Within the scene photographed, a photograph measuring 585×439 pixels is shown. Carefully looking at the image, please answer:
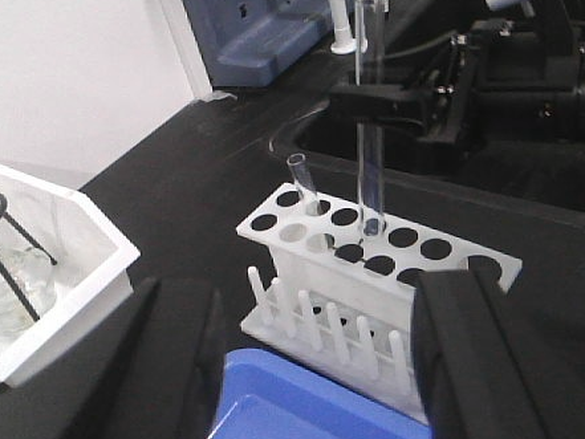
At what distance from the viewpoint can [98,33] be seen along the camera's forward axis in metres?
0.808

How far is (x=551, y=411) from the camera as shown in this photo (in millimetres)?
84

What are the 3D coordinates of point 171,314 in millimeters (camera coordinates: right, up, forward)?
(-20, -16, 113)

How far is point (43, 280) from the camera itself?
67.9cm

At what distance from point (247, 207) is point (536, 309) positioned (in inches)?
13.01

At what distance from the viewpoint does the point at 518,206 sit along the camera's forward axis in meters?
0.639

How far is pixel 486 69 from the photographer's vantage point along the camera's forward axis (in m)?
0.371

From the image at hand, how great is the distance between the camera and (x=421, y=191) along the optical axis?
2.263ft

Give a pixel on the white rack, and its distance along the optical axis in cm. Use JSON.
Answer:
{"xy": [374, 261], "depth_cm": 49.8}

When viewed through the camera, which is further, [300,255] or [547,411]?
[300,255]

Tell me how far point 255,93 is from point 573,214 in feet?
1.593

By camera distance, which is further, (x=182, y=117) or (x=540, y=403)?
(x=182, y=117)

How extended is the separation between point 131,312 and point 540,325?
0.484 metres

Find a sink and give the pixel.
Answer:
(545, 174)

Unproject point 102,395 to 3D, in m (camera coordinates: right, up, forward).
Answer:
(-0.025, -0.023, 0.091)

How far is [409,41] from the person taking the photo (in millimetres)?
1011

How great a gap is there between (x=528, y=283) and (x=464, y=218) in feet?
0.330

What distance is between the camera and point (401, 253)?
489 millimetres

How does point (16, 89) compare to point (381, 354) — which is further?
point (16, 89)

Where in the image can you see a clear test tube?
(369, 149)
